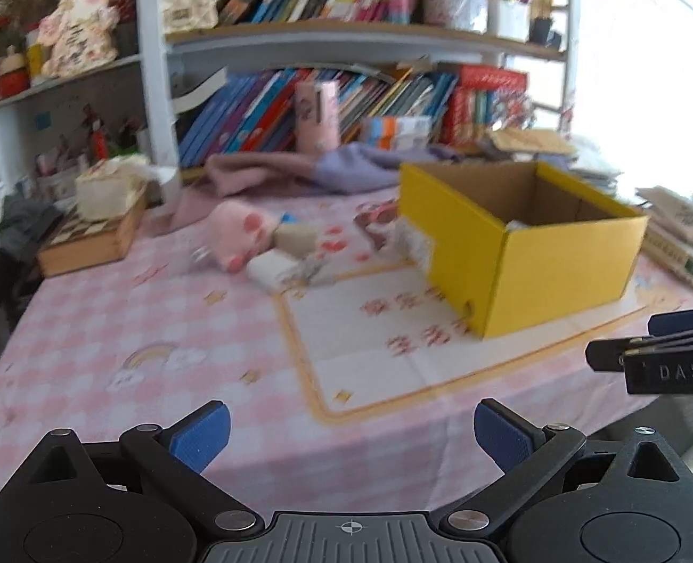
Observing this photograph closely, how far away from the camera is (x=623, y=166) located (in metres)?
1.094

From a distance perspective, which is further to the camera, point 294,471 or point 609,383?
point 609,383

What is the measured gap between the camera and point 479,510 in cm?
5.9

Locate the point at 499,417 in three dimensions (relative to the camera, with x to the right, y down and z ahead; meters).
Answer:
(0.048, 0.042, 0.113)

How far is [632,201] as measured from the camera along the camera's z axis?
643 millimetres

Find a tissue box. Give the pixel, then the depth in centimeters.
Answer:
(97, 228), 51.9 centimeters

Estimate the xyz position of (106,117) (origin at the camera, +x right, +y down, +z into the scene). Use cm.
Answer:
(-59.9, -42.0, 80.3)

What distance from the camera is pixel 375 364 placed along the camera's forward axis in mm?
352

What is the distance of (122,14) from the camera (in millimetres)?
557

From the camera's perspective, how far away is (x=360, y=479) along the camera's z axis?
0.305 m

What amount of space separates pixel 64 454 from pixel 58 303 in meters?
0.494

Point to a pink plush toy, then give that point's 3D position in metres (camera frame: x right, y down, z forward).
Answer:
[238,231], at (-0.129, -0.061, 0.463)

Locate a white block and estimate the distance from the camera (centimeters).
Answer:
[272, 268], 45.2 centimeters

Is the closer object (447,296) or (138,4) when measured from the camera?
(447,296)

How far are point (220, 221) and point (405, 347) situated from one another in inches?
10.42

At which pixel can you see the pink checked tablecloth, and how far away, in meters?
[139, 324], 0.404 meters

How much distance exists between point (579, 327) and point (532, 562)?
1.364 ft

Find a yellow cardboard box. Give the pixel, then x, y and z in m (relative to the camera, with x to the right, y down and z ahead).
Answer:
(560, 266), at (0.212, -0.018, 0.355)

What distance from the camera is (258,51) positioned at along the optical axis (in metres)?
0.838

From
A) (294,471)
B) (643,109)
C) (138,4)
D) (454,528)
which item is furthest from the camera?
(643,109)

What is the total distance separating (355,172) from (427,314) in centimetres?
37.6

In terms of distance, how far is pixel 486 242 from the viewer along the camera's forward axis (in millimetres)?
343
